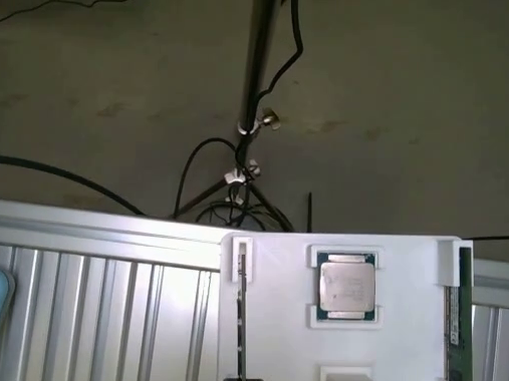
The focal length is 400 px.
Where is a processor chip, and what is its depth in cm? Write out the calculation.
Pixel: (346, 281)
Endpoints: (346, 318), (347, 253)
Size in pixels = √((347 − 346)² + (318 − 253)²) = 65 px
True size ≈ 5.1 cm
Depth = focal length × true size / size in pixels = 400 × 5.1 / 65 = 31.4 cm
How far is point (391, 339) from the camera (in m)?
0.314
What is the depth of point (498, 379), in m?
0.321
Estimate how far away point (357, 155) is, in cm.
120.6
